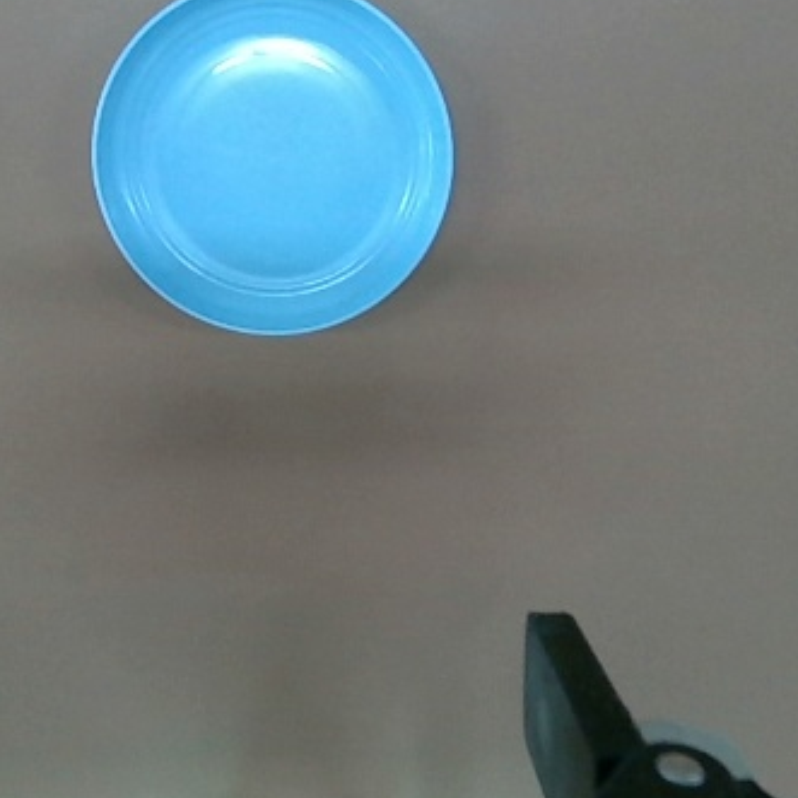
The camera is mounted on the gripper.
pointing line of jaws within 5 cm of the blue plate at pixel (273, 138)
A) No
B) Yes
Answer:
A
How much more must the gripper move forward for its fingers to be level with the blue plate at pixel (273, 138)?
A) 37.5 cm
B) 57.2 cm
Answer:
A
